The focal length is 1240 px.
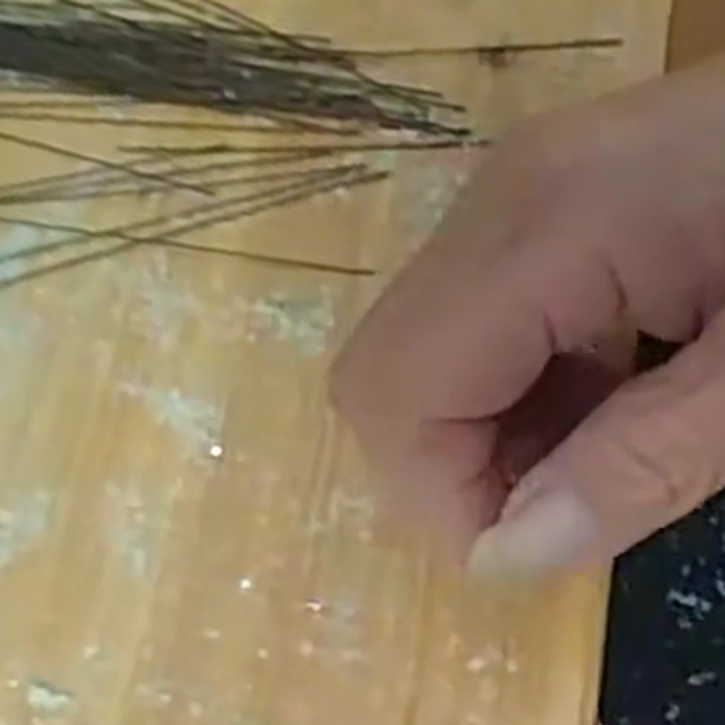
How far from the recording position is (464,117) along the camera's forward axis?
296 millimetres

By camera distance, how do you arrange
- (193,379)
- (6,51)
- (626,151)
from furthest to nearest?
1. (6,51)
2. (193,379)
3. (626,151)

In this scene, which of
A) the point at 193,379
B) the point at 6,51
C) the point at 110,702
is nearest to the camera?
the point at 110,702

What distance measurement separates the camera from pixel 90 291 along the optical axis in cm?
28.5

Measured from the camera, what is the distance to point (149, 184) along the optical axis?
29.7cm

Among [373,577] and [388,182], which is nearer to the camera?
[373,577]

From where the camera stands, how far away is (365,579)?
0.24m

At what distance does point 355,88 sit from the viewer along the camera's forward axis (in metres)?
0.30

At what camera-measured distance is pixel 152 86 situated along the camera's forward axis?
31.0 cm

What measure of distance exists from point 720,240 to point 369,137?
0.13 metres

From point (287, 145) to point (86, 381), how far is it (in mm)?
74

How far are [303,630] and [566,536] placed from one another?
7.1cm

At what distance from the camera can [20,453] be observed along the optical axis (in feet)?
0.88

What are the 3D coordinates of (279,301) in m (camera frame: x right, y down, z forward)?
(-0.018, -0.013, 0.278)

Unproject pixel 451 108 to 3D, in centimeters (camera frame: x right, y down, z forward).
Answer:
(2.1, -6.0, 29.8)

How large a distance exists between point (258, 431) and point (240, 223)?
0.05 m

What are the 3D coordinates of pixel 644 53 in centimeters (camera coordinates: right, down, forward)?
(6.9, -7.5, 30.2)

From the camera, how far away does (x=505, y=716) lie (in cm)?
22.9

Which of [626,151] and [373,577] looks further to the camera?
[373,577]

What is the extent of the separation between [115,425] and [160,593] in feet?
0.13

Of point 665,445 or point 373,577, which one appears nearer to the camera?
point 665,445

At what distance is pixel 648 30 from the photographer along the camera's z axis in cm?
30.5

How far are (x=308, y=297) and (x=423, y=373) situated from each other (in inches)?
3.73
